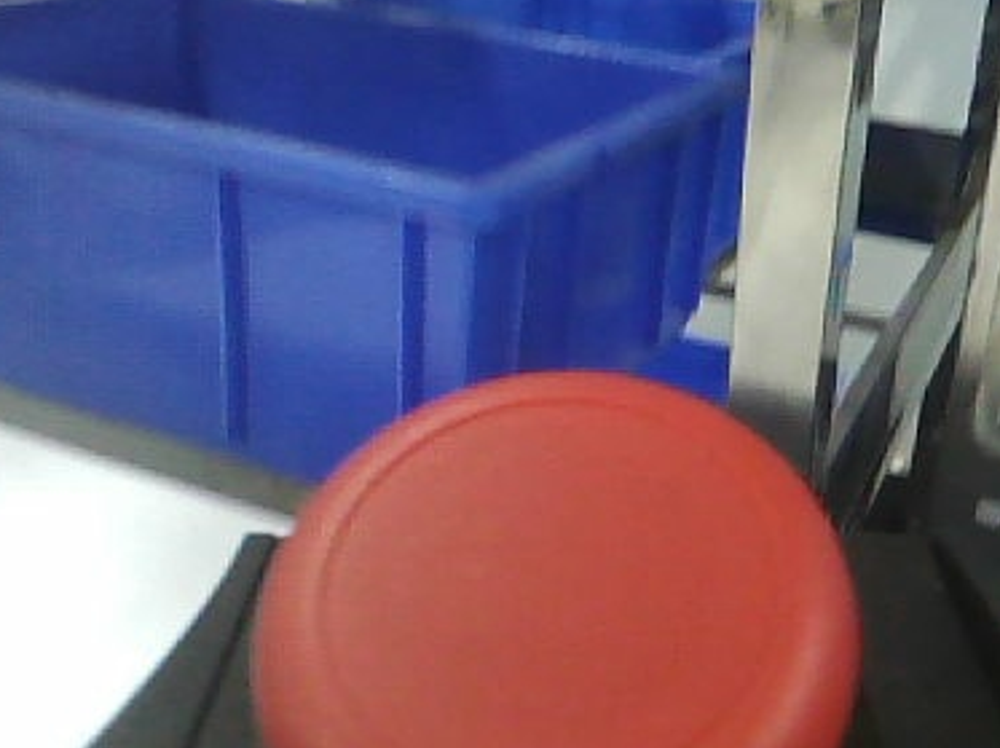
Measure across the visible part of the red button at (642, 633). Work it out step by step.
Real size: about 3.8 cm
Edges: (262, 716), (849, 589)
Size in pixels = sqrt((849 - 262)^2 + (716 - 589)^2) = 601 px
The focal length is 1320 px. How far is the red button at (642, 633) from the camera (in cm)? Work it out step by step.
Distance = focal length * real size / size in pixels = 1320 * 3.8 / 601 = 8.3 cm
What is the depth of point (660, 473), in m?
0.10
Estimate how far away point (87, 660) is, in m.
0.50
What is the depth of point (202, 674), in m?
0.10
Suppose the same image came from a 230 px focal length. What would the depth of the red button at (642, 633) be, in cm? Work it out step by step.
Distance = focal length * real size / size in pixels = 230 * 3.8 / 601 = 1.5 cm
